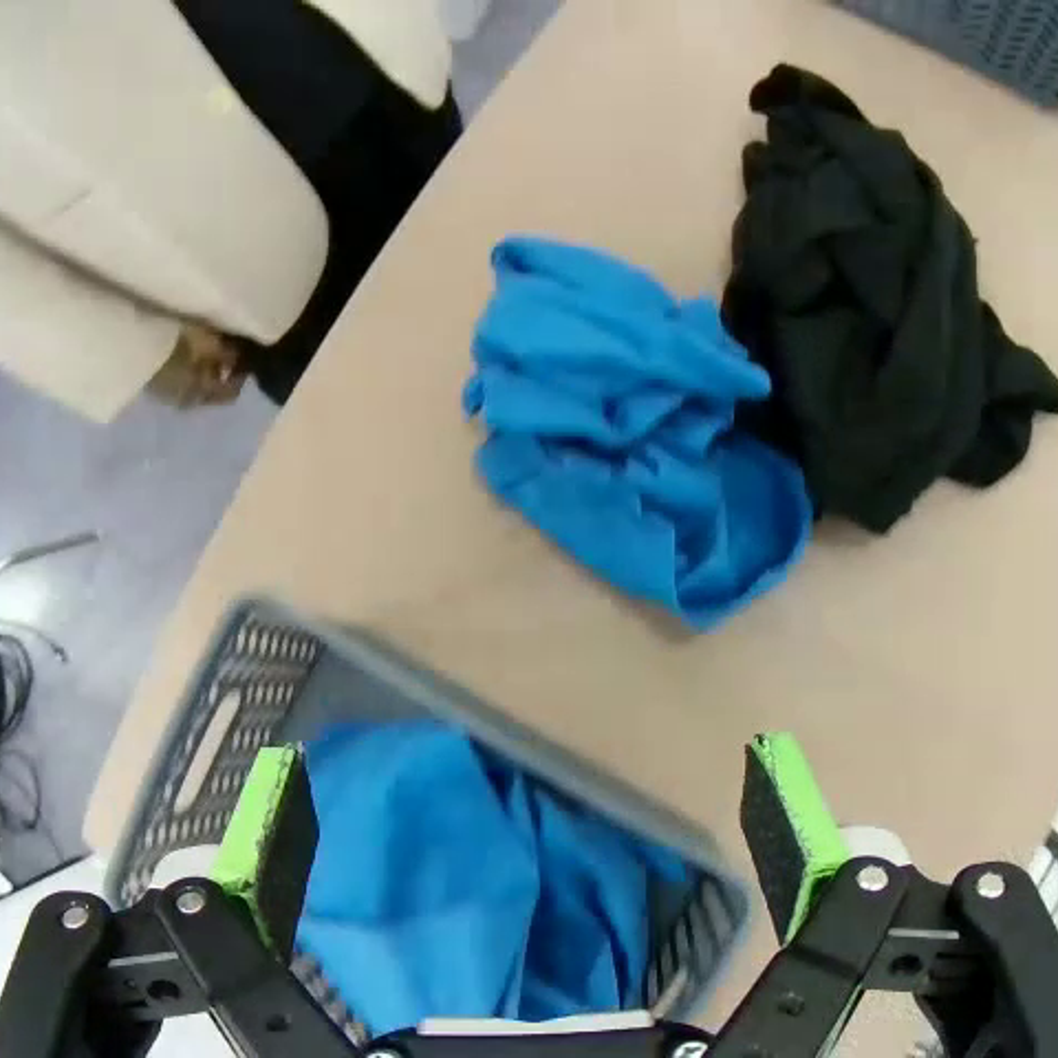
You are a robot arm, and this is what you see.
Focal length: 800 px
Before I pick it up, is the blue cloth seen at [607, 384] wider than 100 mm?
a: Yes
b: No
a
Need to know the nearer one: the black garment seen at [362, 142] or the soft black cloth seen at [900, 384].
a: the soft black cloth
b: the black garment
a
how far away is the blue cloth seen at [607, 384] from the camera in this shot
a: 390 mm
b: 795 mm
a
